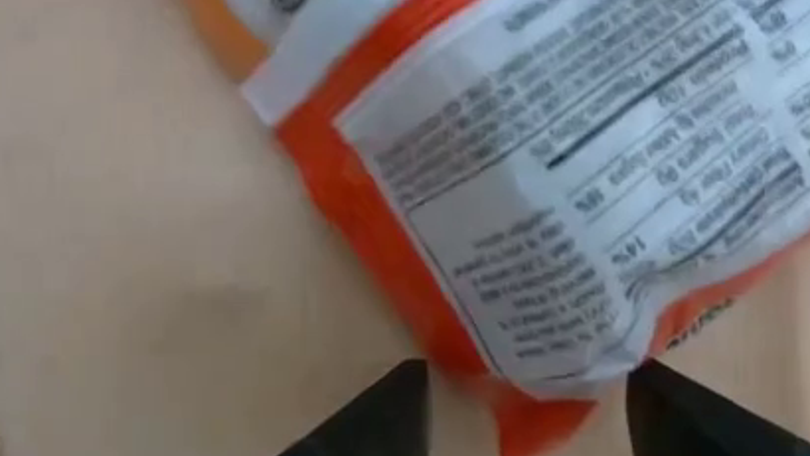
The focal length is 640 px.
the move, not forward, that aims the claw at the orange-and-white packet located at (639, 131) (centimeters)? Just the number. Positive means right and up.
[1.0, 4.4]
